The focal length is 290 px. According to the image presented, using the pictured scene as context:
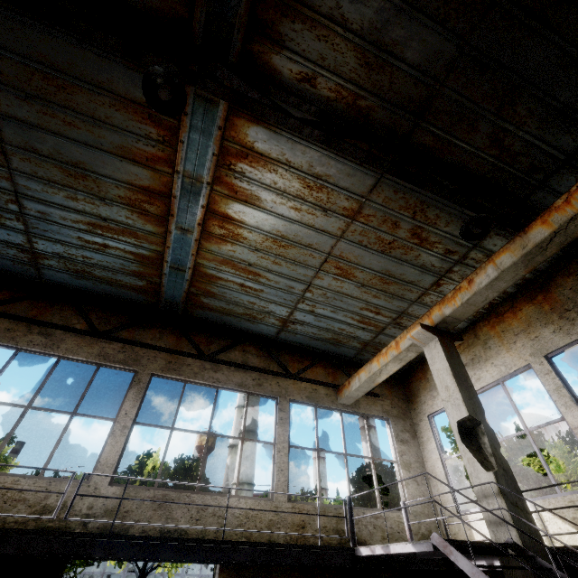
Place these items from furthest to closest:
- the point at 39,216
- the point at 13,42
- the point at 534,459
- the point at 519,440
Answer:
the point at 519,440
the point at 534,459
the point at 39,216
the point at 13,42

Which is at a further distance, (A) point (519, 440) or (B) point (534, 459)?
(A) point (519, 440)

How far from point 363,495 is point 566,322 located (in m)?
17.5

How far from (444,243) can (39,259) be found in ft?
34.8

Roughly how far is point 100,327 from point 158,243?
3.14m

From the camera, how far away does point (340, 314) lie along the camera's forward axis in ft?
30.1

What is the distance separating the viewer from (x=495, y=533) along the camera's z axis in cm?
434

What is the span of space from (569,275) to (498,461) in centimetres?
510

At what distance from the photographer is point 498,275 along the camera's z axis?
5465 mm

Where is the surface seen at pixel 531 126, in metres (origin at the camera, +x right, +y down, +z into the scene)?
(4.41, -2.95, 5.26)

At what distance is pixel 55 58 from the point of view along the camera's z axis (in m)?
4.74

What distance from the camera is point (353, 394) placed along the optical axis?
913 cm

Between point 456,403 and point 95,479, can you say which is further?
point 95,479

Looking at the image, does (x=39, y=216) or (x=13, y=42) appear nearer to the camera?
(x=13, y=42)

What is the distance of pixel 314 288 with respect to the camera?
8.38 metres

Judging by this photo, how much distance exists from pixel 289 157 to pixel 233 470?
158 ft

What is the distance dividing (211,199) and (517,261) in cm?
619

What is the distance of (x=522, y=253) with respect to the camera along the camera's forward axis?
16.9 ft

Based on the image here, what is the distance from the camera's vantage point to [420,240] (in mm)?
7082

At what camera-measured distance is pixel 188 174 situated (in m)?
6.14

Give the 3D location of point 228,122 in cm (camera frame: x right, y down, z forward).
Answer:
(-114, -312, 541)

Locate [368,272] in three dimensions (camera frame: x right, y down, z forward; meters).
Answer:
(2.15, -0.45, 7.87)

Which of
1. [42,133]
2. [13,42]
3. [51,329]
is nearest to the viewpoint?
[13,42]
